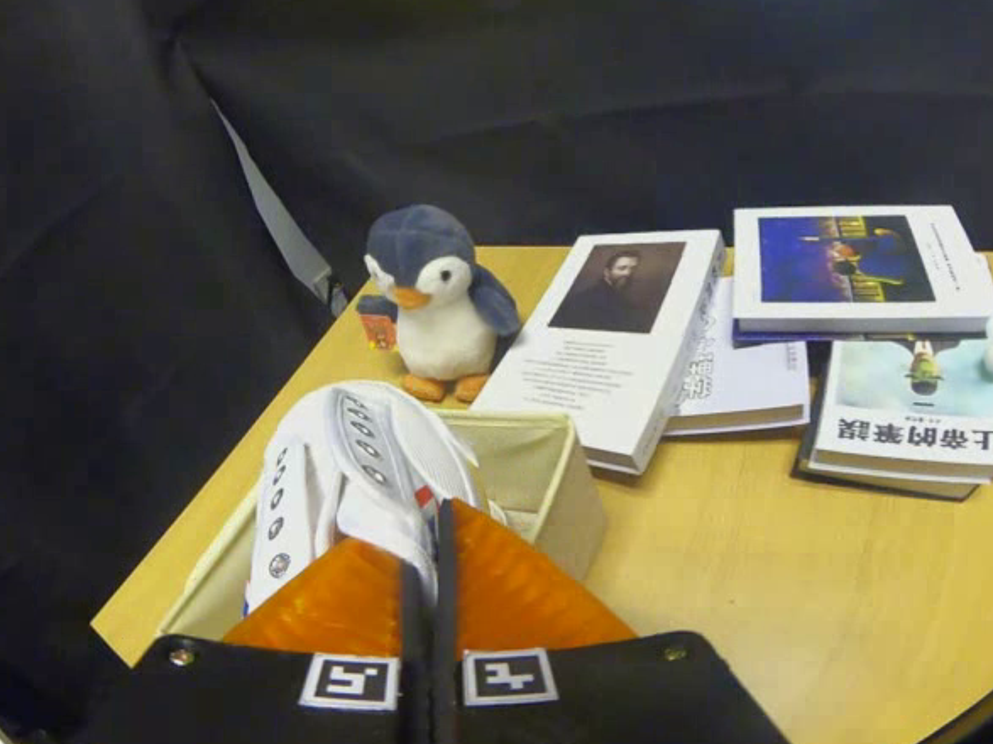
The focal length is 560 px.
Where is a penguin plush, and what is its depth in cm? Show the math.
Pixel: (454, 305)
Endpoints: (394, 317), (501, 285)
Size in the image = √((501 − 394)² + (317 − 285)²) = 112 px
Real size ≈ 10.9 cm
Depth = focal length × real size ÷ size in the image = 560 × 10.9 ÷ 112 = 54.5 cm
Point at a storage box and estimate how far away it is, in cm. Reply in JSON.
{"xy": [537, 477], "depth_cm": 35.1}
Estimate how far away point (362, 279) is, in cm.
113.0
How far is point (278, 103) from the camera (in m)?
0.880
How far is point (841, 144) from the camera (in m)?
0.499
